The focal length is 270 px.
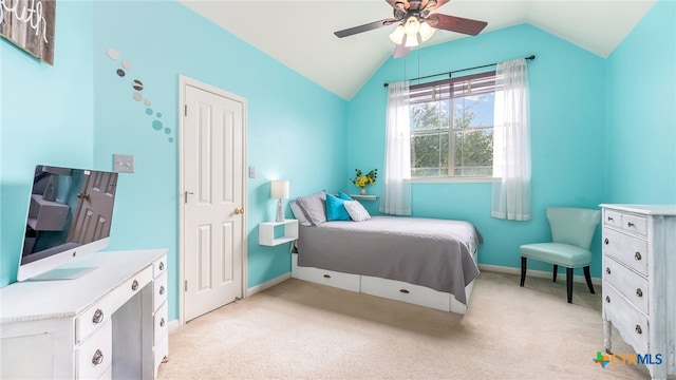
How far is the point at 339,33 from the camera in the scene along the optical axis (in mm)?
2299

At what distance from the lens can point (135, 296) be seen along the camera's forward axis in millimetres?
1503

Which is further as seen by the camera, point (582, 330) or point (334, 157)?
point (334, 157)

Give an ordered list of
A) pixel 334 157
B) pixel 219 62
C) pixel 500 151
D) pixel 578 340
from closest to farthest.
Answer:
pixel 578 340
pixel 219 62
pixel 500 151
pixel 334 157

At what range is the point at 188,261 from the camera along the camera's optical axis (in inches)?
89.7

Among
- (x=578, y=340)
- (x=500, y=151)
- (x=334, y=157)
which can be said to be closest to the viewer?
(x=578, y=340)

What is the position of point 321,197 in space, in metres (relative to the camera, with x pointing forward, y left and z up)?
(3.64, 0.22, -0.11)

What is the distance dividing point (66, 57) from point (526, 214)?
4429 millimetres

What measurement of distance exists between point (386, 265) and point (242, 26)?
9.06 ft

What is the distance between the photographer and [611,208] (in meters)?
1.71

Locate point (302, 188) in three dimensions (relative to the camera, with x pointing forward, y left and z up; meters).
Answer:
(3.62, 0.48, 0.02)

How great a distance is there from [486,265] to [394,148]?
2.09 m

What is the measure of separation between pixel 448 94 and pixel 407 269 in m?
2.66

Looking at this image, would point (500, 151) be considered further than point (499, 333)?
Yes

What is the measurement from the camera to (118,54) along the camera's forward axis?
1.82 meters

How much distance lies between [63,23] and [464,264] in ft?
10.5

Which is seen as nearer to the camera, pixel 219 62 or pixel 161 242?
pixel 161 242

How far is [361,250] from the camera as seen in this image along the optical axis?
285 centimetres

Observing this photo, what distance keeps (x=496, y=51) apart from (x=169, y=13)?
3776 mm

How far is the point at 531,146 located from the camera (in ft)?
11.1

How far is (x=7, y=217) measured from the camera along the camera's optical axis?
1157mm

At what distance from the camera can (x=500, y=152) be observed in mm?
3475

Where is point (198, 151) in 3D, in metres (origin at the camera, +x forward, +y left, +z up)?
(2.34, 1.23, 0.34)
